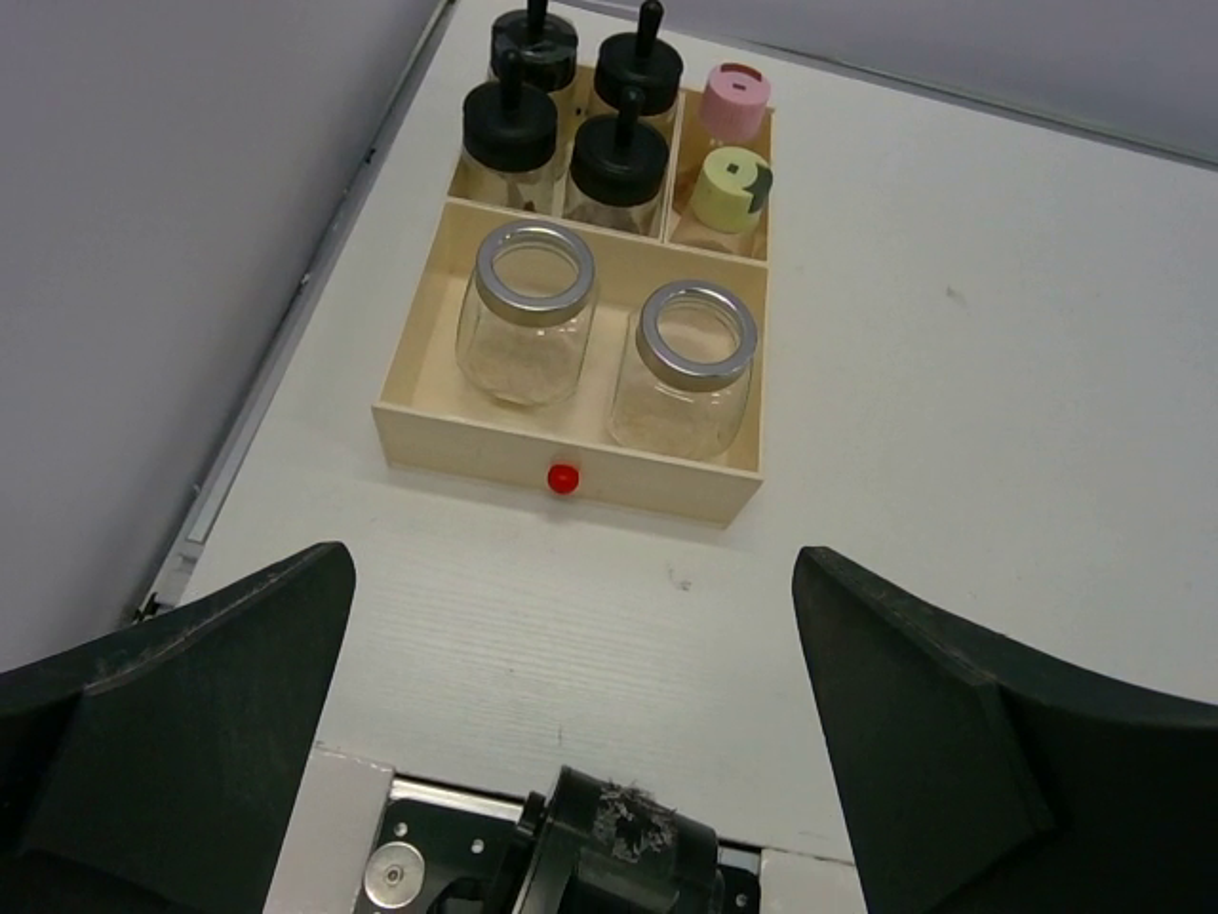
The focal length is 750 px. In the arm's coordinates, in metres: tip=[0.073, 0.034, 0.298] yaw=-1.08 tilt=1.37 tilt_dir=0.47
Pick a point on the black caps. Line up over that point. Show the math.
Black caps: pixel (617, 164)
Where the gripper would land: (518, 745)
Gap right in the picture: about 0.037 m
Gap up in the picture: about 0.330 m
Picture right, in the arm's axes = (cos(yaw), sin(yaw)) = (cos(-1.08), sin(-1.08)) = (0.471, -0.882)
Picture up, in the arm's axes = (-sin(yaw), cos(yaw)) = (0.882, 0.471)
Move = gap right * picture right + gap up * picture up = 0.037 * (0.471, -0.882) + 0.330 * (0.882, 0.471) = (0.308, 0.123) m
Target = tip + move = (0.073, 0.034) + (0.308, 0.123) = (0.381, 0.157) m
Distance to move = sqrt(0.308^2 + 0.123^2) = 0.332 m
Lined up before the move (within 0.02 m)? 0.332 >= 0.02, so no
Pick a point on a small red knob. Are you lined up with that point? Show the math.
Small red knob: pixel (562, 480)
Where the gripper would land: (518, 745)
Gap right in the picture: about 0.016 m
Gap up in the picture: about 0.144 m
Picture right, in the arm's axes = (cos(yaw), sin(yaw)) = (cos(-1.08), sin(-1.08)) = (0.471, -0.882)
Picture up, in the arm's axes = (-sin(yaw), cos(yaw)) = (0.882, 0.471)
Move = gap right * picture right + gap up * picture up = 0.016 * (0.471, -0.882) + 0.144 * (0.882, 0.471) = (0.135, 0.054) m
Target = tip + move = (0.073, 0.034) + (0.135, 0.054) = (0.208, 0.088) m
Distance to move = sqrt(0.135^2 + 0.054^2) = 0.145 m
Lined up (within 0.02 m)? 0.145 >= 0.02, so no
